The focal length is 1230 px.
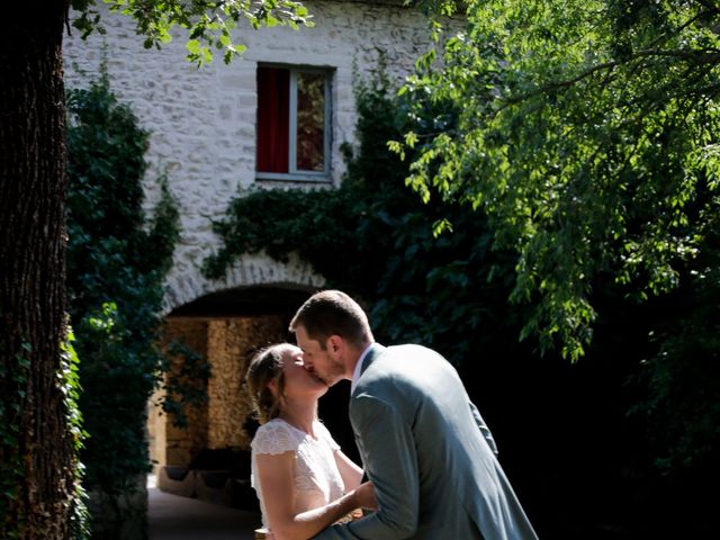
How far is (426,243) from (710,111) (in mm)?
4081

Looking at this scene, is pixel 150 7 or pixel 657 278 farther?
pixel 657 278

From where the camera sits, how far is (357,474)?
4480mm

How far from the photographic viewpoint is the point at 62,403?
5664mm

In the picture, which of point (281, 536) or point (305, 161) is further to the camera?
point (305, 161)

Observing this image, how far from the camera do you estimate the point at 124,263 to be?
12.4m

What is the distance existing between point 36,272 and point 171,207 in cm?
744

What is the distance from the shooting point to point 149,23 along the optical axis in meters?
7.07

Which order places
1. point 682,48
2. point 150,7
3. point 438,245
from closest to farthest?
point 150,7
point 682,48
point 438,245

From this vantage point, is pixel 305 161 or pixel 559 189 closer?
pixel 559 189

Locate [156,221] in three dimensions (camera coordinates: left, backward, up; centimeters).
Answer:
(212, -1279, 51)

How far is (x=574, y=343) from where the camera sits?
30.3 ft

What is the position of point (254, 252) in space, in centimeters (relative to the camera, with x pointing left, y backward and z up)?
(113, -1314, 19)

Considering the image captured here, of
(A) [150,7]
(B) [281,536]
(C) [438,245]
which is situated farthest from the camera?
(C) [438,245]

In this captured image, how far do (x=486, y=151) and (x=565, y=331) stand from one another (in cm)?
149

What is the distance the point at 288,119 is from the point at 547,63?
4.86 m

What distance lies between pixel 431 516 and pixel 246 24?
406 inches

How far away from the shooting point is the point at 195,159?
1298 centimetres

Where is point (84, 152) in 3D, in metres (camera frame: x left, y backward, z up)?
(2.73, -12.16, 1.17)

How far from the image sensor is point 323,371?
384 cm

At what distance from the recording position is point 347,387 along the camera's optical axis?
14141mm

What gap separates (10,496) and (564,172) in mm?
5336

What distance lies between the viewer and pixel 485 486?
366 centimetres
